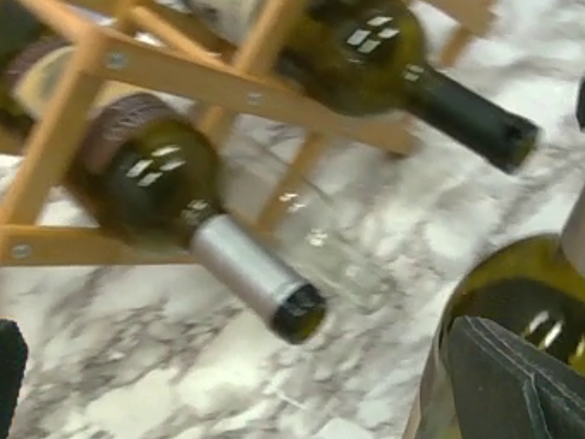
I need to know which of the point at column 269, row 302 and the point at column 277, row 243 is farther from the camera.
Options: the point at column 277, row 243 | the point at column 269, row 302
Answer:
the point at column 277, row 243
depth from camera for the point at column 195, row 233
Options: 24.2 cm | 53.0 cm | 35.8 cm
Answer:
35.8 cm
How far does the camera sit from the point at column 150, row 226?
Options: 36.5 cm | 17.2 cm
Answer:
36.5 cm
